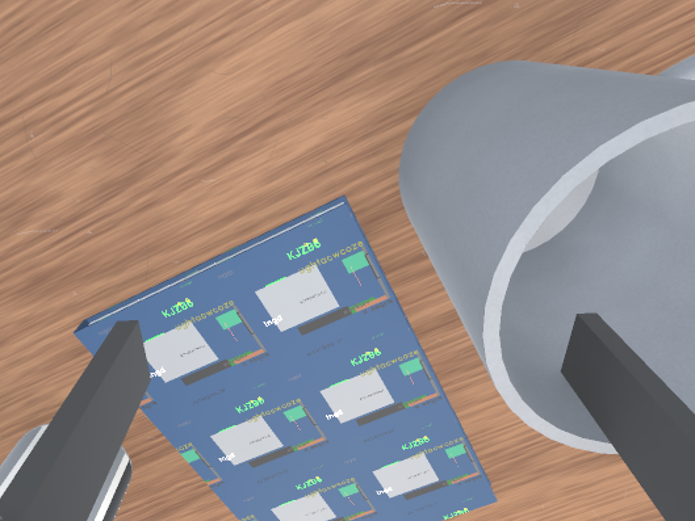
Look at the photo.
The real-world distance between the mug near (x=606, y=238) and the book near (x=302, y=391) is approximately 5.1 inches.
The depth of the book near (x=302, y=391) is 7.8 inches.
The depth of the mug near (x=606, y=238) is 6.2 inches.
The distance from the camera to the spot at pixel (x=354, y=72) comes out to 6.0 inches.
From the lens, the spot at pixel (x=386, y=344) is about 7.5 inches away.
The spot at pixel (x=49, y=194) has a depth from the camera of 6.5 inches.
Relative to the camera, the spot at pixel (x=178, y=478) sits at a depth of 9.1 inches.
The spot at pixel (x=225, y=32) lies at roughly 5.7 inches from the camera.
